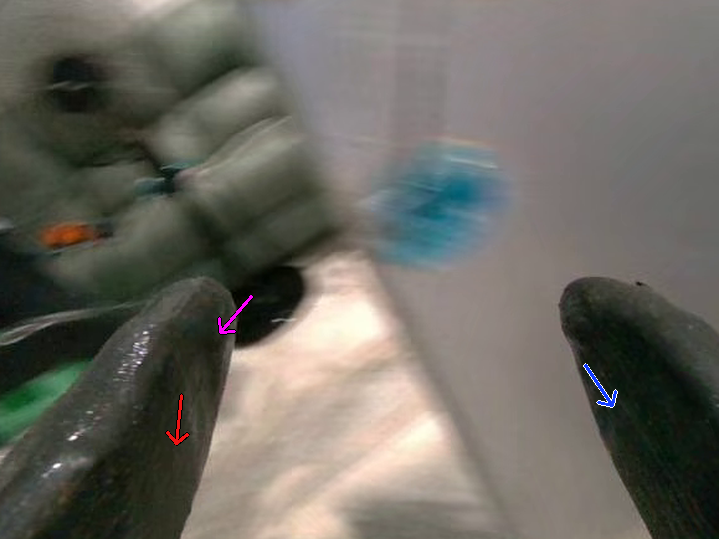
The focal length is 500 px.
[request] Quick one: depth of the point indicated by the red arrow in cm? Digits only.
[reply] 7.3
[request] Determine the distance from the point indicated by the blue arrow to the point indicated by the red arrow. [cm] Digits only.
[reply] 7.0
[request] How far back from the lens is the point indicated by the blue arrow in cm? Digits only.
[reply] 8.2
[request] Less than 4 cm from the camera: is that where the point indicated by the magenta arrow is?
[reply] nope
